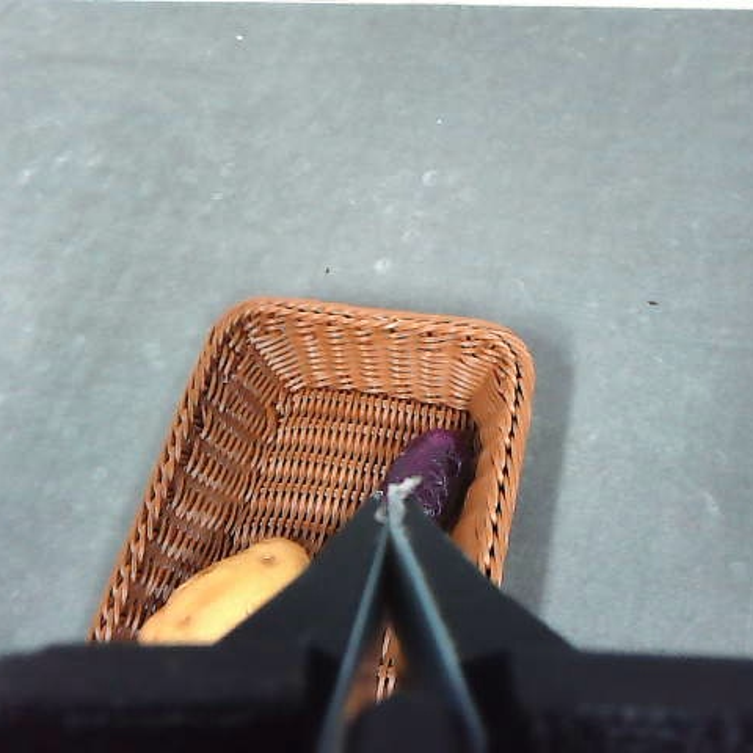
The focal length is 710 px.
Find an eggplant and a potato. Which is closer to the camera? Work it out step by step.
Eggplant: at (427, 466), depth ≈ 38.5 cm
Potato: at (223, 593), depth ≈ 34.7 cm
Comparison: 34.7 < 38.5
Answer: potato
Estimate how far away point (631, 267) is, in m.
0.476
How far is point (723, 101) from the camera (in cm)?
52.6
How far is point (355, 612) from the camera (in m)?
0.086
